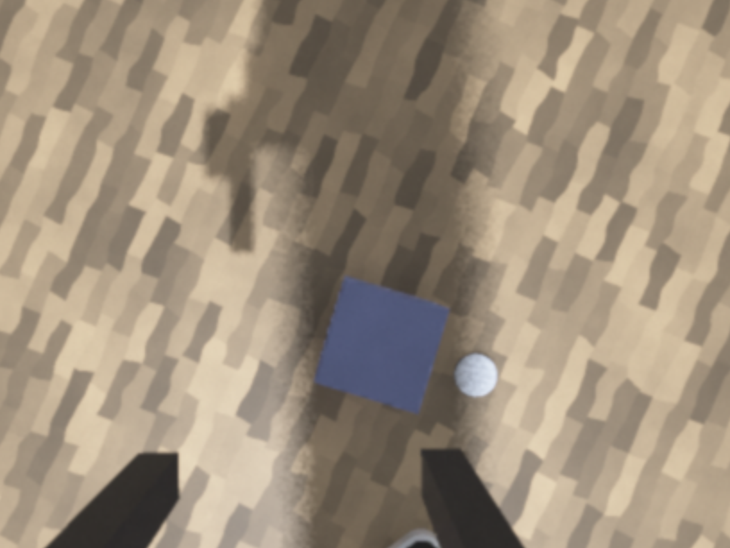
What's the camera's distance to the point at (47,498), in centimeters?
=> 23.7 centimeters
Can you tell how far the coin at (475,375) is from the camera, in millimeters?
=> 244 millimeters
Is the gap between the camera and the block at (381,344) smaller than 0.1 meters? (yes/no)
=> no
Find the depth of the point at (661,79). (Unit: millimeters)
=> 247 millimeters
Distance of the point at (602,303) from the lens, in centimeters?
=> 24.8 centimeters
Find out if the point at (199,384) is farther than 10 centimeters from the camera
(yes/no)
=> yes
